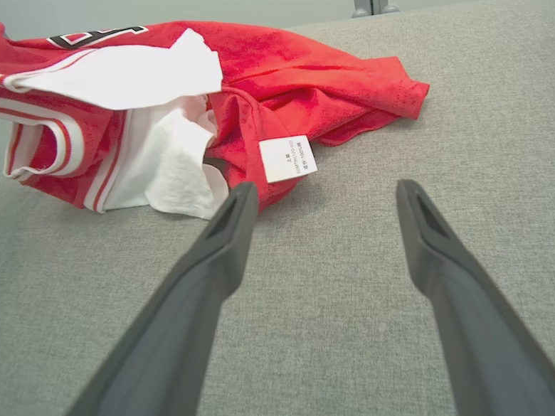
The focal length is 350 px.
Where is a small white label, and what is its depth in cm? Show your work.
Position in the image: (287, 154)
Edges: (262, 162), (311, 151)
Apparent size = √((311 - 262)² + (162 - 151)²) = 50 px
Actual size ≈ 3.1 cm
Distance = focal length · actual size / apparent size = 350 · 3.1 / 50 = 21.7 cm
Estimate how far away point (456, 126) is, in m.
0.261
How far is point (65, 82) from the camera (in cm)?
21.4
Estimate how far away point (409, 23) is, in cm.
40.4
